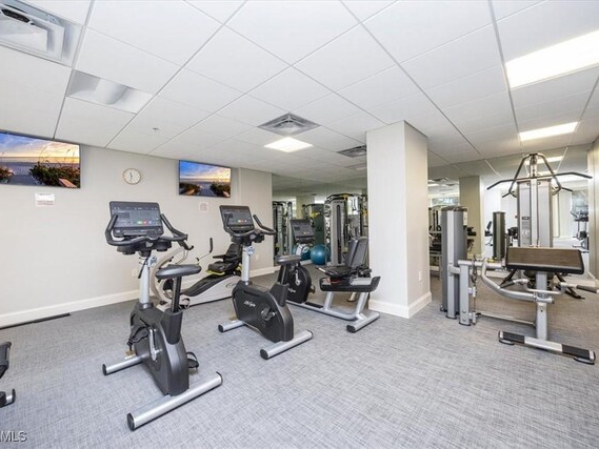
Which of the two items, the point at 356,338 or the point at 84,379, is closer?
the point at 84,379

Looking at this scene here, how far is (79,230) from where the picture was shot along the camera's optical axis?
4.05m

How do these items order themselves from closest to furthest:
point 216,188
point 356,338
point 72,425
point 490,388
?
point 72,425 < point 490,388 < point 356,338 < point 216,188

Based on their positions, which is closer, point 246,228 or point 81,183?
point 246,228

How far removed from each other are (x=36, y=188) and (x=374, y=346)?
491cm

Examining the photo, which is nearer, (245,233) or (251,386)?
(251,386)

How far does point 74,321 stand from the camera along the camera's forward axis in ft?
11.4

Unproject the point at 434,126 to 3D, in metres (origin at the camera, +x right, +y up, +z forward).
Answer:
(1.85, 1.35, 3.75)

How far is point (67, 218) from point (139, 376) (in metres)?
3.10

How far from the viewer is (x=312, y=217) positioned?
30.3 feet

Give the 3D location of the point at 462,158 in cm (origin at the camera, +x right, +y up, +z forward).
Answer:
(342, 140, 574)

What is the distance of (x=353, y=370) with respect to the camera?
230 cm

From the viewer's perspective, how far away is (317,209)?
30.6ft

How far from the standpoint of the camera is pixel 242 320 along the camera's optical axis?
124 inches

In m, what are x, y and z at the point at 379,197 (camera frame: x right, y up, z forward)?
(1.11, 0.38, 3.76)

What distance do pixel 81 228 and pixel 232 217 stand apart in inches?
110

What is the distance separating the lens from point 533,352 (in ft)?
8.46

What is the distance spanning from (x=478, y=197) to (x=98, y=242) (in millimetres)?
9623

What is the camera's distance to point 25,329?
3.19 m

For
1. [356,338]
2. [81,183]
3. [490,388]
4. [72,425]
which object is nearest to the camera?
[72,425]

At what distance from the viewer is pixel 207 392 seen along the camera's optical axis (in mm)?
1984

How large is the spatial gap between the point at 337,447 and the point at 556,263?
8.29 ft

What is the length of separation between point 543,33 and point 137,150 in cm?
512
